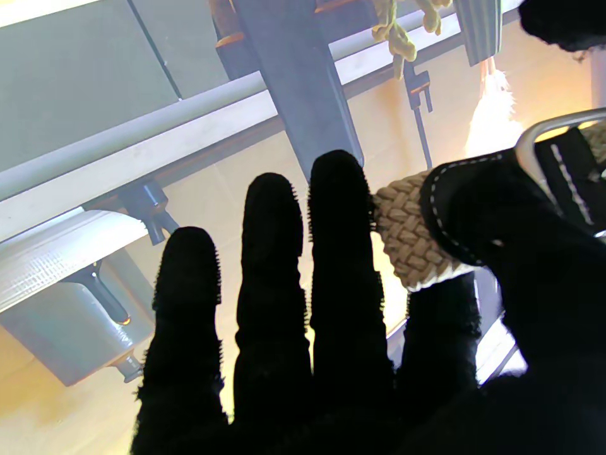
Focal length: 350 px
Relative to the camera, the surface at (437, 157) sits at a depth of 50 cm.
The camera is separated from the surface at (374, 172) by 45 cm.
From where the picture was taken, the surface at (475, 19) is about 48 cm away.
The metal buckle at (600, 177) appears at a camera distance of 10 cm.
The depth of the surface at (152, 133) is 31 cm.
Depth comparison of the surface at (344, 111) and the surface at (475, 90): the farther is the surface at (475, 90).
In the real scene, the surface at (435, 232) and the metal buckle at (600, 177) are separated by 6 cm, point to point.
